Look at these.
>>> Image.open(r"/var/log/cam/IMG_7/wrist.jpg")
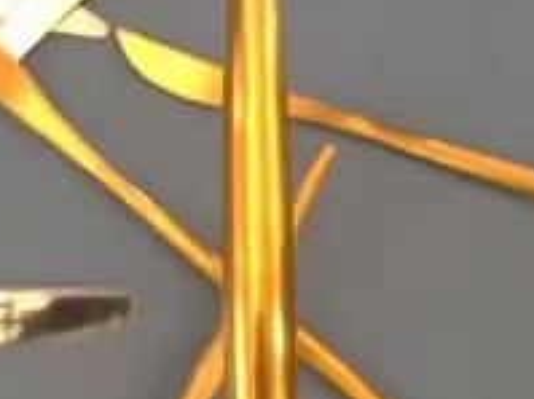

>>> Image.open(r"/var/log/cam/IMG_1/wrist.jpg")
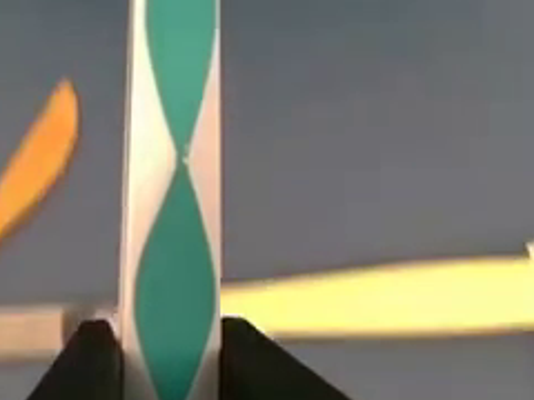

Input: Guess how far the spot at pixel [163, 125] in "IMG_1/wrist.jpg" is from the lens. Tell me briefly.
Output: Depth: 8.8 cm.
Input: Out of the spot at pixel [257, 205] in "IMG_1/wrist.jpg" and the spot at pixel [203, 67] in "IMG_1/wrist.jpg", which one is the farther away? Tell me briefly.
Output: The spot at pixel [257, 205] in "IMG_1/wrist.jpg" is further.
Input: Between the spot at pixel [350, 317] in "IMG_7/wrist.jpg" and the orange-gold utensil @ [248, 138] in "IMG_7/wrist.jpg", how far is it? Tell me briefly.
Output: I get 18.3 cm.
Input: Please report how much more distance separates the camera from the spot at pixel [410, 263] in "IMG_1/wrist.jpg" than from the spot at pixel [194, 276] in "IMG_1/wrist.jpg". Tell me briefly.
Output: The gap is 14.0 cm.
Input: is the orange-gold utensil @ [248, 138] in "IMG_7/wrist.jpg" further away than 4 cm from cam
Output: Yes
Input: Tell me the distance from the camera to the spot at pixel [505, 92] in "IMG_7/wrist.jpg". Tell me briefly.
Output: About 31.2 cm.
